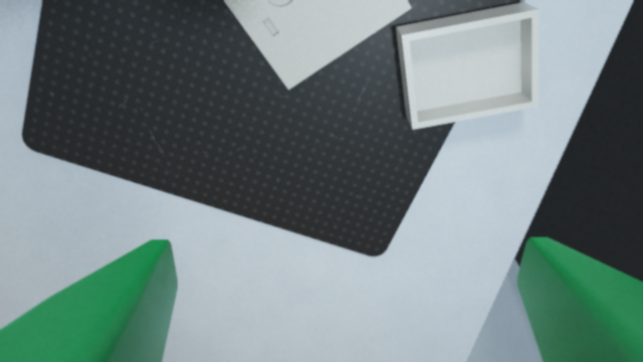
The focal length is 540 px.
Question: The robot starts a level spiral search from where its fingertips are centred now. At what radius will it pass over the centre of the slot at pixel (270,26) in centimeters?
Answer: 4

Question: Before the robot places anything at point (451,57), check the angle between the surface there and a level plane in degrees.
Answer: 0

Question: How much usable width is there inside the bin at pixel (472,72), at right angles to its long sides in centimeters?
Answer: 7

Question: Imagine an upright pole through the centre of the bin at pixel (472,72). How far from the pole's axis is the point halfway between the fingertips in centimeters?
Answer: 13

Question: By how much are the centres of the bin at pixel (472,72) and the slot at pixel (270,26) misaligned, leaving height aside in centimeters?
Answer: 17

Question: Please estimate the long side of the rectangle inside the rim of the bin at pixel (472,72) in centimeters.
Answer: 10

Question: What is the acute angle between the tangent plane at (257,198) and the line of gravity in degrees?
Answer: 90

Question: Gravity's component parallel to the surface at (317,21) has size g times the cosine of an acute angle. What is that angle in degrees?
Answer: 90

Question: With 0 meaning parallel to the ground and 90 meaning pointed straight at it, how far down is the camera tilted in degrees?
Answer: 62

